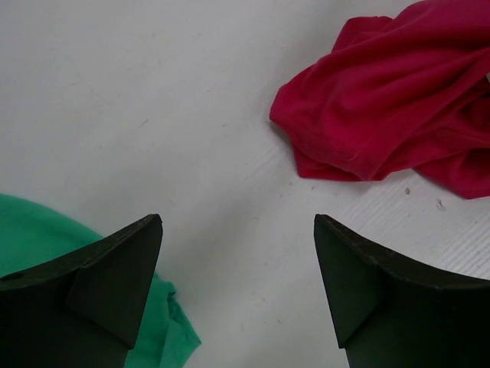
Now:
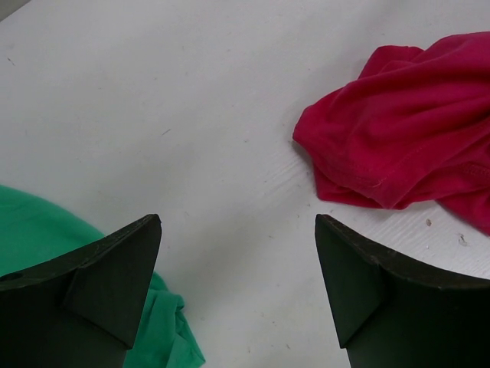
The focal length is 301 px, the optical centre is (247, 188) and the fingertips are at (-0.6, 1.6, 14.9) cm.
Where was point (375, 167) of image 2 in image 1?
[350, 140]
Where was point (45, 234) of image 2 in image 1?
[33, 235]
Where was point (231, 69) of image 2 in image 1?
[204, 53]
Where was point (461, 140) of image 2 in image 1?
[432, 107]
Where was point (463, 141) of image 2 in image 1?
[434, 107]
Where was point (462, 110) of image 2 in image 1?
[431, 77]
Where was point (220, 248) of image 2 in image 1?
[207, 234]
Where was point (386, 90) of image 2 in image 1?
[357, 63]
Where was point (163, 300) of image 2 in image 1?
[155, 288]
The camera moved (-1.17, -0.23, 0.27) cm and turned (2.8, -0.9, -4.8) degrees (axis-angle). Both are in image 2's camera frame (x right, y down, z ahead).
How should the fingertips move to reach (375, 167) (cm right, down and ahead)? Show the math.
Same point in image 1: (350, 140)
Lens distortion: small
Corrected for the turn = (350, 140) rotated by (-2.8, 0.9, 4.8) degrees = (358, 164)
Disparity in x = 358 - 375 = -17 px
Pixels from centre = 358 - 247 = 111 px
Depth = (focal length × move right - pixels from centre × move ahead) / disparity = (301 × (-1.17) - 111 × 0.27) / (-17) = (-352.17 - 29.97) / (-17) = -382.14 / (-17) = 22.5 cm
Right of the camera = (x - centre x) × depth / focal length = (375 - 247) × 22.5 / 301 = 9.6 cm
Down from the camera = (y - centre y) × depth / focal length = (167 - 188) × 22.5 / 301 = -1.6 cm
Offset = (right, down, depth) - fingertips = (9.6, -1.6, 22.5) - (-0.6, 1.6, 14.9) = (10.2, -3.2, 7.6) cm
Would closing now pinch that exact spot? no
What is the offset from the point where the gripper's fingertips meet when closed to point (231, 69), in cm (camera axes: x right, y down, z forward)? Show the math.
Same point in image 1: (204, 53)
Lens distortion: small
Corrected for the turn = (204, 53) rotated by (-2.8, 0.9, 4.8) degrees = (220, 68)
Disparity in x = 220 - 231 = -11 px
Pixels from centre = 220 - 247 = -27 px
Depth = (focal length × move right - pixels from centre × move ahead) / disparity = (301 × (-1.17) - (-27) × 0.27) / (-11) = (-352.17 - (-7.29)) / (-11) = -344.88 / (-11) = 31.4 cm
Right of the camera = (x - centre x) × depth / focal length = (231 - 247) × 31.4 / 301 = -1.7 cm
Down from the camera = (y - centre y) × depth / focal length = (69 - 188) × 31.4 / 301 = -12.4 cm
Offset = (right, down, depth) - fingertips = (-1.7, -12.4, 31.4) - (-0.6, 1.6, 14.9) = (-1.1, -14.0, 16.5) cm
Would closing now pinch that exact spot? no
